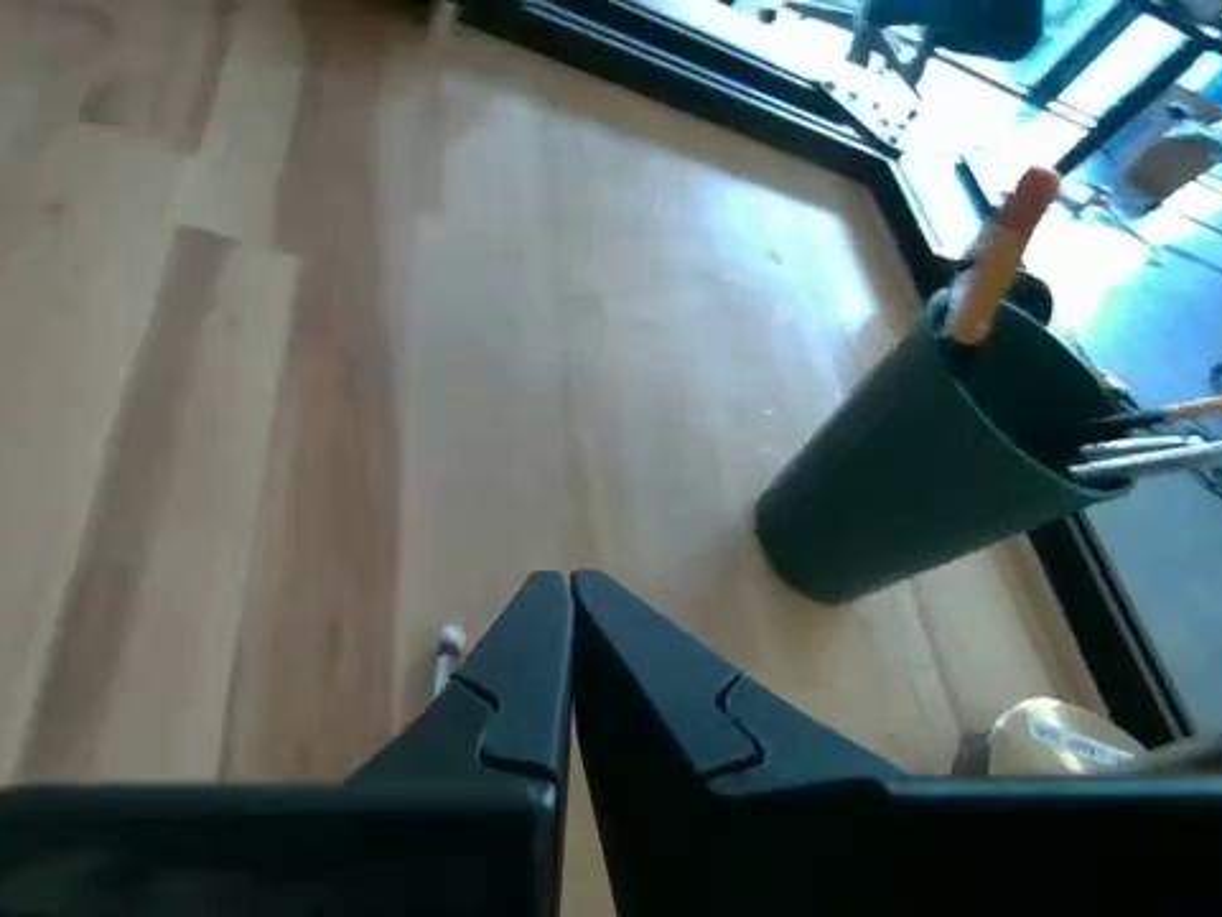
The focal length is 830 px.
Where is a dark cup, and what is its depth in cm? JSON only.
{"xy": [925, 475], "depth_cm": 25.5}
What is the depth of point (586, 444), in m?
0.318
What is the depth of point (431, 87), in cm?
41.2
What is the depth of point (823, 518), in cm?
29.5
